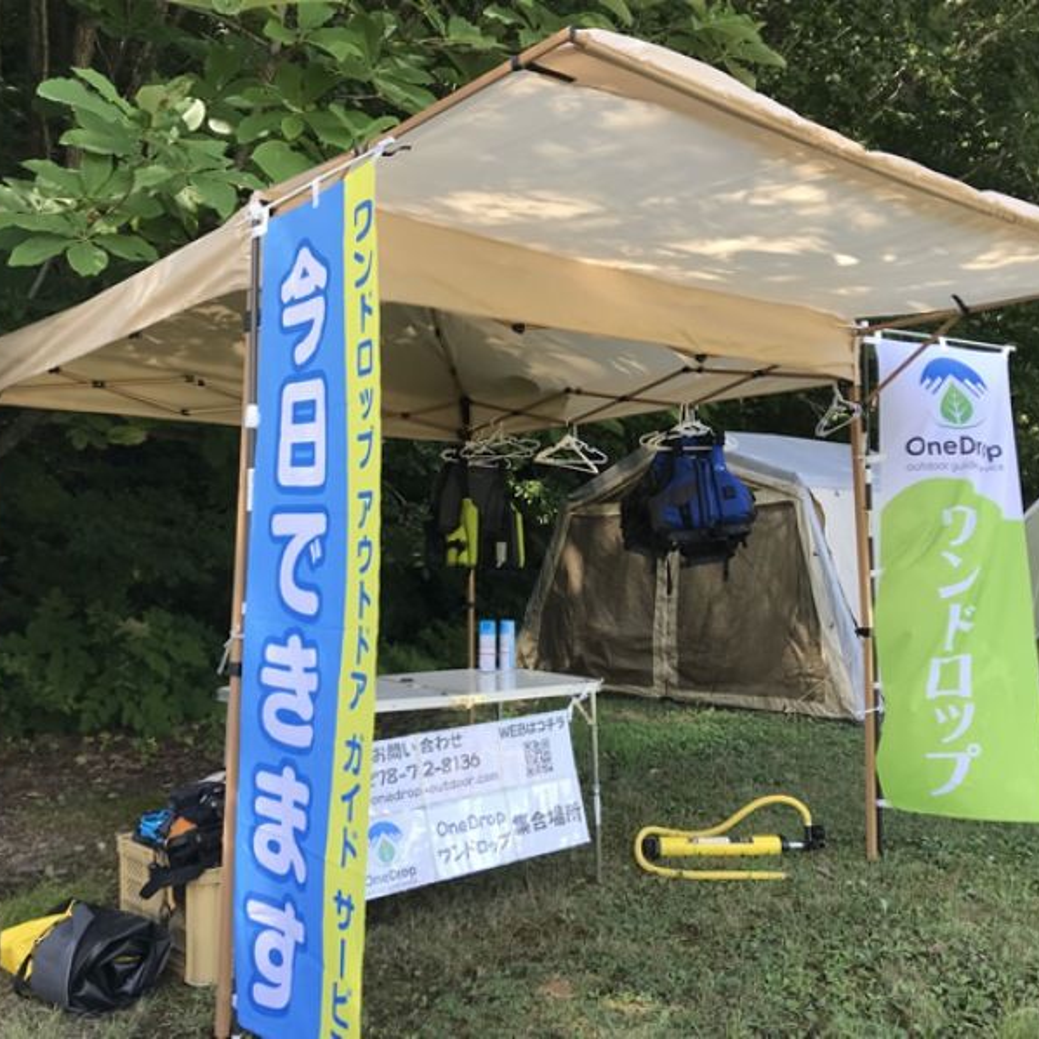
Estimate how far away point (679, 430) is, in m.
5.05
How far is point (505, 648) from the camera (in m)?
4.63
